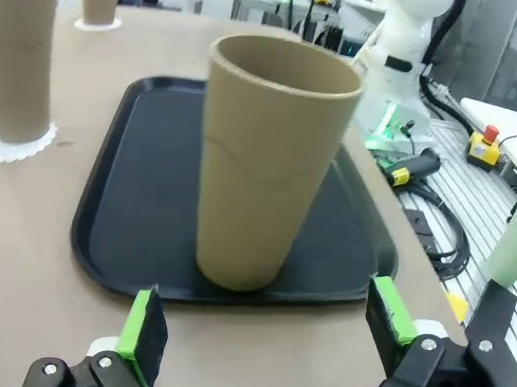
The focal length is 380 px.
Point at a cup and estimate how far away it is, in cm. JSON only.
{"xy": [270, 161], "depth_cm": 18.0}
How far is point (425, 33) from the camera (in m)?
0.67
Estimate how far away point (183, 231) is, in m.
0.30
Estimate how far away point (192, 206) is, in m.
0.32
